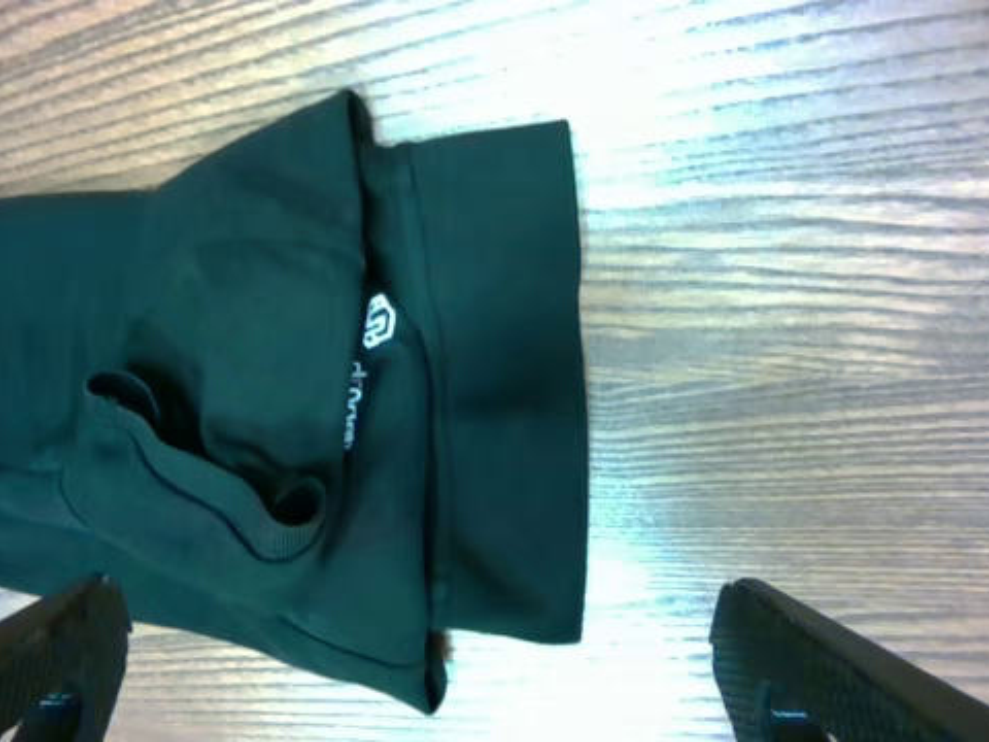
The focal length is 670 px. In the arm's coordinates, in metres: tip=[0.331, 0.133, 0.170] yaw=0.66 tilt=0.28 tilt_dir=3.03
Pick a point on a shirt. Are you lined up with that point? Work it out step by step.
Shirt: pixel (242, 392)
Where the gripper would land: (510, 355)
Gap right in the image: about -0.090 m
Gap up in the image: about -0.007 m
Image right, in the arm's axes = (cos(yaw), sin(yaw)) = (cos(0.66), sin(0.66)) = (0.790, 0.613)
Image up, in the arm's axes = (-sin(yaw), cos(yaw)) = (-0.613, 0.790)
Move = gap right * image right + gap up * image up = -0.090 * (0.790, 0.613) + (-0.007) * (-0.613, 0.790) = (-0.067, -0.061) m
Target = tip + move = (0.331, 0.133) + (-0.067, -0.061) = (0.264, 0.072) m
Length of the move = sqrt((-0.067)^2 + (-0.061)^2) = 0.091 m
Lined up (within 0.02 m)? 0.091 >= 0.02, so no
